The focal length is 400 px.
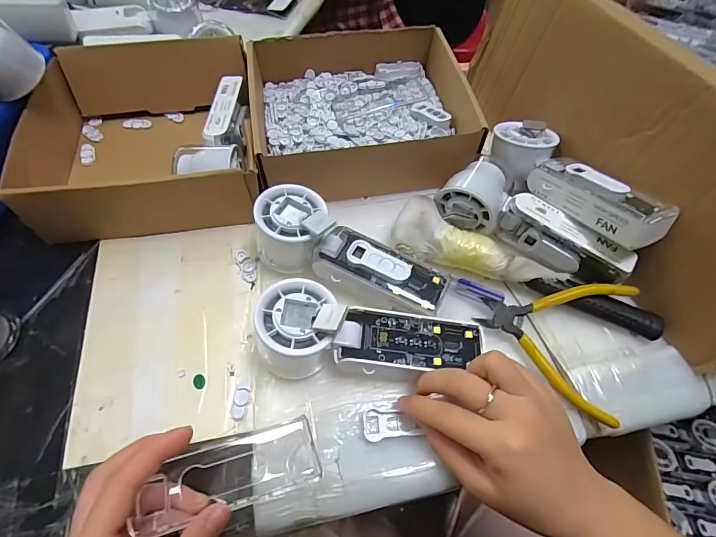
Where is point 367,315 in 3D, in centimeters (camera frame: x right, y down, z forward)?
(0.7, 3.5, 30.1)

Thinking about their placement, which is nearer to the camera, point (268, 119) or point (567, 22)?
point (567, 22)

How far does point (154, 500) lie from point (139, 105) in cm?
46.2

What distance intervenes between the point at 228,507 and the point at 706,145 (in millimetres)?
386

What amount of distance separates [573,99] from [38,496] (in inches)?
20.23

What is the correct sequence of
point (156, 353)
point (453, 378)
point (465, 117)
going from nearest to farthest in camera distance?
1. point (453, 378)
2. point (156, 353)
3. point (465, 117)

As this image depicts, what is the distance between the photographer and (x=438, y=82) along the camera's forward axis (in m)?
0.451

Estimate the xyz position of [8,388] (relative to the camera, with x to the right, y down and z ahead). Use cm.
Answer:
(-26.6, 9.1, 30.8)

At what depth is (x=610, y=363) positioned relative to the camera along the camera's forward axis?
1.039ft

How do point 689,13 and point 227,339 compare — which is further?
point 689,13

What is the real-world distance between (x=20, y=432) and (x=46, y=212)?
173mm

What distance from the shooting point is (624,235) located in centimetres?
29.8

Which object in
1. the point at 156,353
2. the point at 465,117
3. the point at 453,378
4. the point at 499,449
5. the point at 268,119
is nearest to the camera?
the point at 499,449

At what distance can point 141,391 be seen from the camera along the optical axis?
0.306 m

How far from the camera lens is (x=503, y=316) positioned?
12.68 inches

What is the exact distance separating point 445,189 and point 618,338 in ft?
0.611

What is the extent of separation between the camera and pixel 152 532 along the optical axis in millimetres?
220

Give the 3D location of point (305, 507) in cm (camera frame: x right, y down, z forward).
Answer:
(-3.4, 15.5, 26.2)

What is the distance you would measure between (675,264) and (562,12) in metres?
0.232

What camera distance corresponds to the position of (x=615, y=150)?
0.335 m

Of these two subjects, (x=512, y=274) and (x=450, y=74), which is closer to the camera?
(x=512, y=274)

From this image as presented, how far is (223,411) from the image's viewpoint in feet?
0.973

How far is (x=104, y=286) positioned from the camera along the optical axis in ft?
1.164
